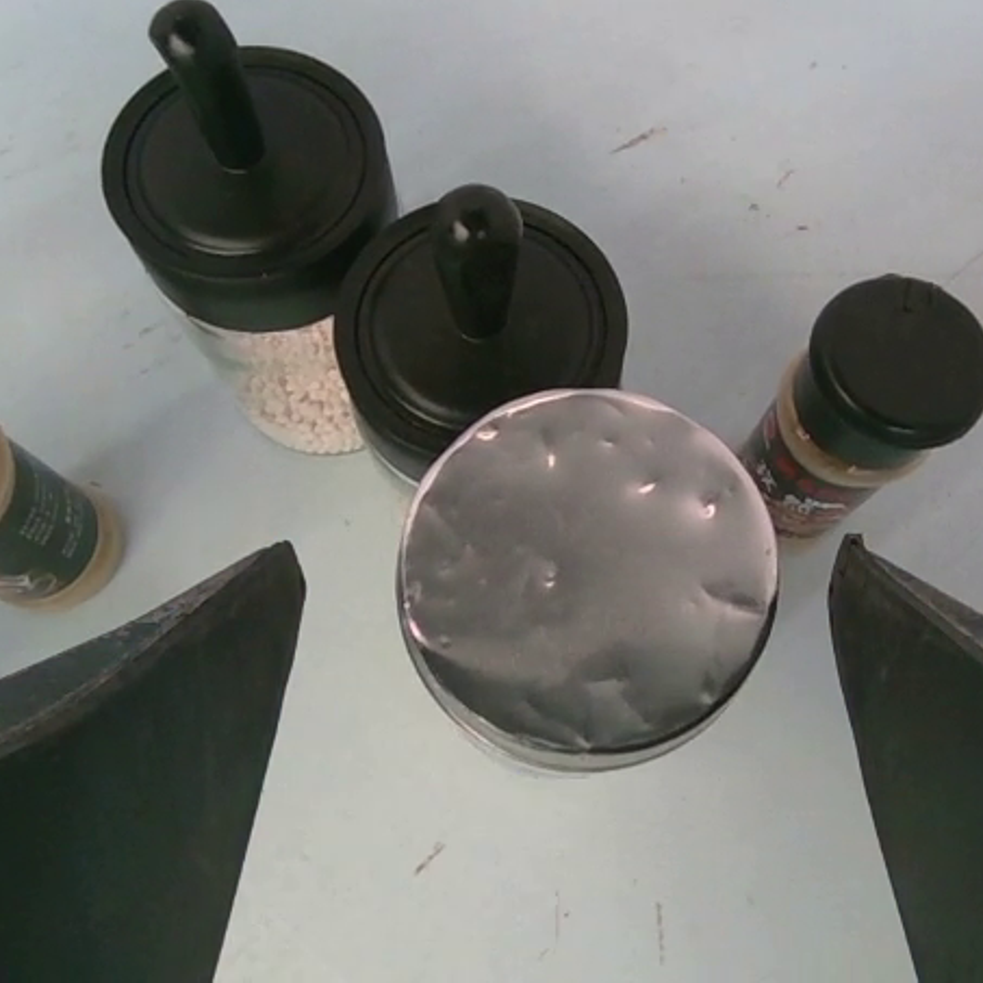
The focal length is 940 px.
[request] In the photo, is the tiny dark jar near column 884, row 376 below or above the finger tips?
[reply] Above
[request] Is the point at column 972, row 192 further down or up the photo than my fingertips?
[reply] Up
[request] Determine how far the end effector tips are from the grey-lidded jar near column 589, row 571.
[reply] 1.3 centimeters
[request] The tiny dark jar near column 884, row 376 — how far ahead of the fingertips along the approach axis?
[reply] 5.9 centimeters
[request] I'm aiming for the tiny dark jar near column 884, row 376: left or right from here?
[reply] Right
